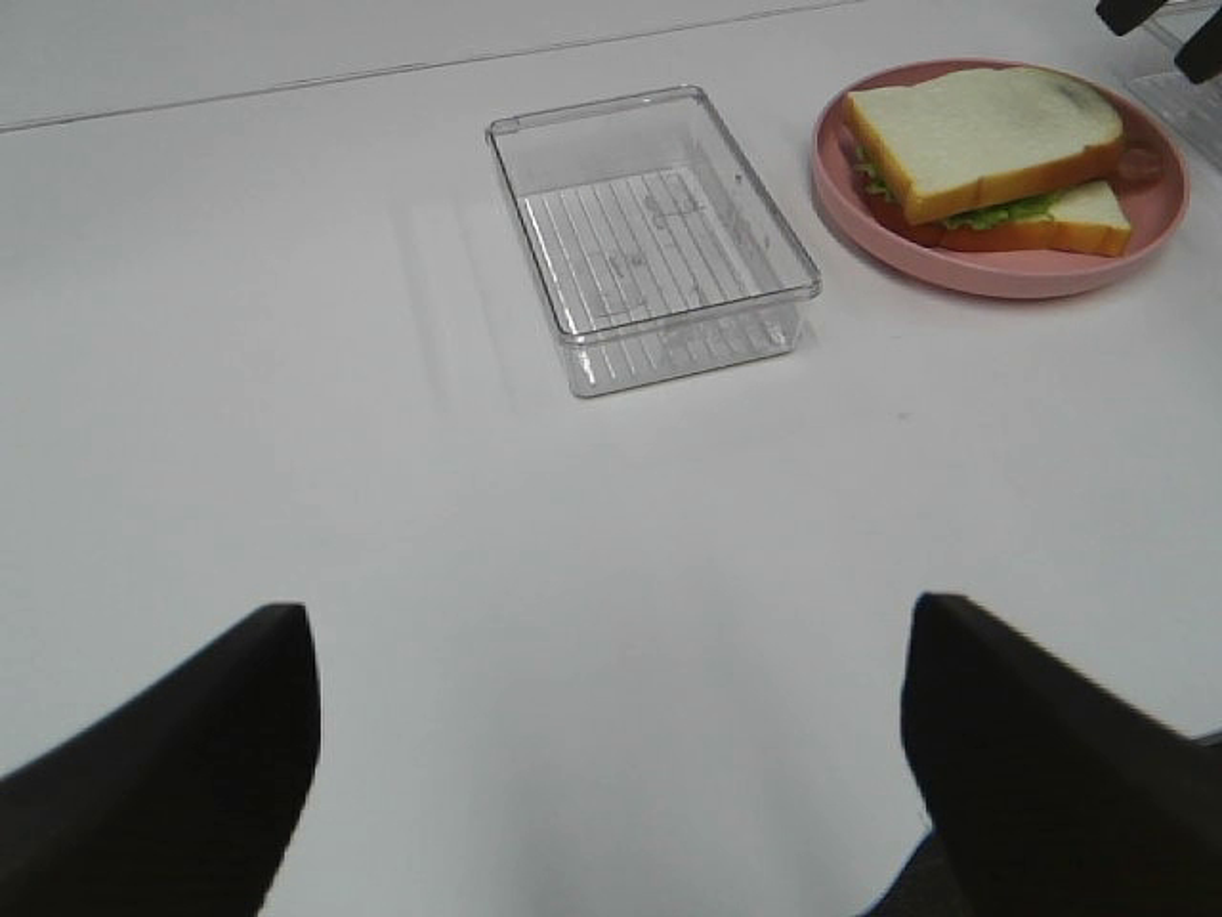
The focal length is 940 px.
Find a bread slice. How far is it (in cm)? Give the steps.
Pixel: (974, 138)
Opposite edges: (872, 160), (1116, 111)
Apparent size = √((1116 − 872)² + (160 − 111)²) = 249 px
Real size ≈ 14.1 cm
Distance from the camera = focal length × real size ÷ apparent size = 940 × 14.1 ÷ 249 = 53.2 cm
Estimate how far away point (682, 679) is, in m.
0.375
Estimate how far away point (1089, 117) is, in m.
0.533
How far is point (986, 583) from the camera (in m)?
0.402
